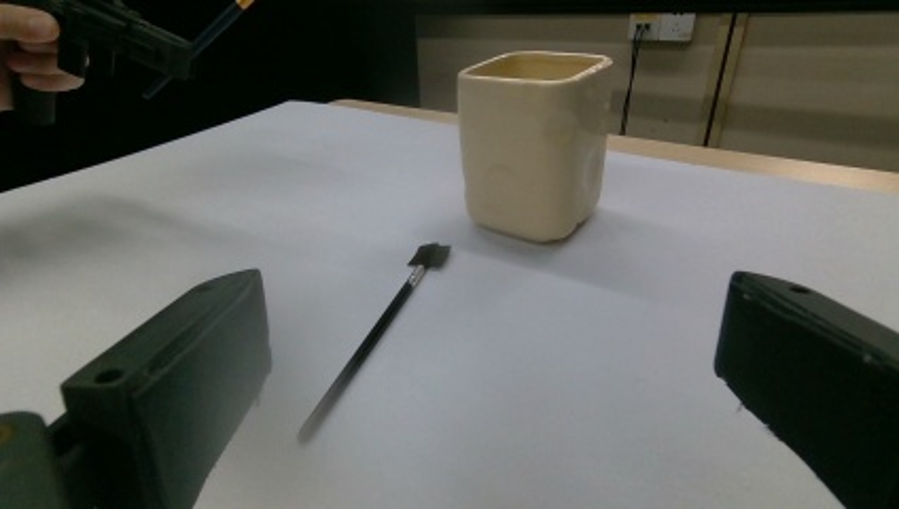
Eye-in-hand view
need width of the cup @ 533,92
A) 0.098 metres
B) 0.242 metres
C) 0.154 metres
A
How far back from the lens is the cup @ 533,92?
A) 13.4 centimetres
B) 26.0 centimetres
B
